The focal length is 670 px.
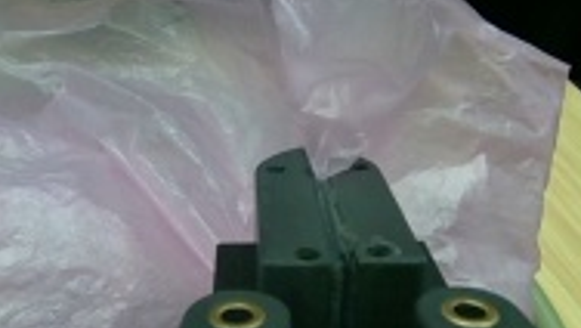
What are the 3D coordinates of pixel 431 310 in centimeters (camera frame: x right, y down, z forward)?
(1.5, 1.6, 7.5)

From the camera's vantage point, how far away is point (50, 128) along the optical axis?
19.5cm

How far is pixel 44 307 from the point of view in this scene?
0.170 meters

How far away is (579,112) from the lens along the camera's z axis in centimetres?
64.4

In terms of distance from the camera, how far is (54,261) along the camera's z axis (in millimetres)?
175

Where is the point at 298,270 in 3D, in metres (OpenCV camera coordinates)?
(0.001, 0.013, 0.083)

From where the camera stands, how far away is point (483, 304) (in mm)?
76

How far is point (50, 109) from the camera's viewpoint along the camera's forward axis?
198 mm

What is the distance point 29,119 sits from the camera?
0.197 meters

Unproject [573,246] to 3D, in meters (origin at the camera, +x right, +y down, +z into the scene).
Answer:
(0.202, 0.059, 0.494)

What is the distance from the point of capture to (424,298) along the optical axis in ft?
0.254

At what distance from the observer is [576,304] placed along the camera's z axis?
450mm

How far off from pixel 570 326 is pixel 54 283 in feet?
1.184
